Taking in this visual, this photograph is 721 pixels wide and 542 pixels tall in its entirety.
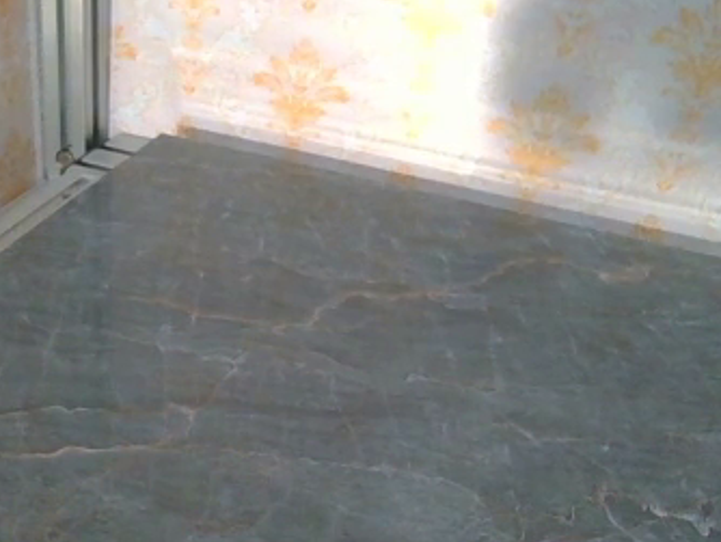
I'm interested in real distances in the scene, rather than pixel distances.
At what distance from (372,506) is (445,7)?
1.002 feet

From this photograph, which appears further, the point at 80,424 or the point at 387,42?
the point at 387,42

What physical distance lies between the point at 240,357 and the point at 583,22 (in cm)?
26.9

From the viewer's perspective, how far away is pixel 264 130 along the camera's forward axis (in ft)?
1.748

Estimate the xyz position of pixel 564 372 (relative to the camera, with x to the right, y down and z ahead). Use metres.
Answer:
(0.081, 0.041, 0.355)

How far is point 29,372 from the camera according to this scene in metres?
0.300

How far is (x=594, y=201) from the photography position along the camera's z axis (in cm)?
50.4

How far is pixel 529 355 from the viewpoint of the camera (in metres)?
0.362

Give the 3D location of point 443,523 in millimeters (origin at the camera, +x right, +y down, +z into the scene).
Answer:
(26, 80, 270)

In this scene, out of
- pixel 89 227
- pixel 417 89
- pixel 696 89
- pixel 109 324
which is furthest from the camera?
pixel 417 89

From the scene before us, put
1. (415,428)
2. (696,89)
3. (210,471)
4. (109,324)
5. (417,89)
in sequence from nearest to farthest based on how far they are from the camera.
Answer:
(210,471) < (415,428) < (109,324) < (696,89) < (417,89)

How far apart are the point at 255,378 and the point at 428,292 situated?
10.8 cm

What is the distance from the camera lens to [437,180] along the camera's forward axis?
0.513 m

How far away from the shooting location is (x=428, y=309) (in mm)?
381

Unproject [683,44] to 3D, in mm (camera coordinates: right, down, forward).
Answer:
(163, -115, 463)

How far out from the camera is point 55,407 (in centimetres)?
28.6

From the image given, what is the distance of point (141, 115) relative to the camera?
54.8cm

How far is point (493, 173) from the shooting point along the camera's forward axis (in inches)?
20.16

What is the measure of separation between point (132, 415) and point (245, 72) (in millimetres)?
289

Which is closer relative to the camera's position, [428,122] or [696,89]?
[696,89]

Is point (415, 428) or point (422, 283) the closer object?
point (415, 428)

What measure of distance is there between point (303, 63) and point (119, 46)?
0.122 metres
